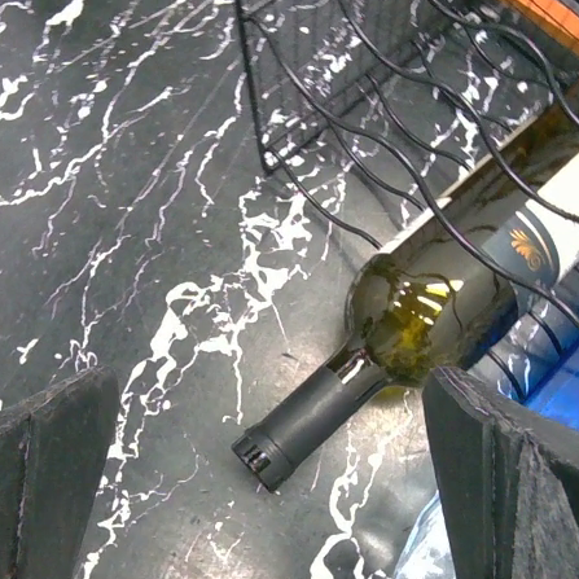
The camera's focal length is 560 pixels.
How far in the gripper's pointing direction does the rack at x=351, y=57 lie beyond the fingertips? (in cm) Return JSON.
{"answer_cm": 30.1}
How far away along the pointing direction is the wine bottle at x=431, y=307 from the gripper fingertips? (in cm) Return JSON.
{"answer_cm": 8.4}
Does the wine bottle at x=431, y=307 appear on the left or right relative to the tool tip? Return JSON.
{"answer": "right"}
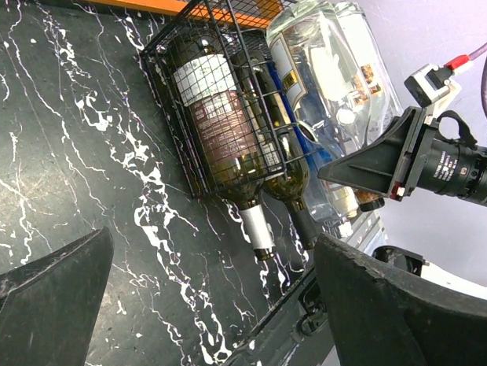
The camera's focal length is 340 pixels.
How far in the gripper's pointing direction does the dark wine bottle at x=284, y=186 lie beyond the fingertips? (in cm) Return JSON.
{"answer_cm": 22.9}
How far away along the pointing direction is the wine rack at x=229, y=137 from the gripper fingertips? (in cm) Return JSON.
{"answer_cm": 22.1}
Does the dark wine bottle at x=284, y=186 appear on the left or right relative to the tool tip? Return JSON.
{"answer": "right"}
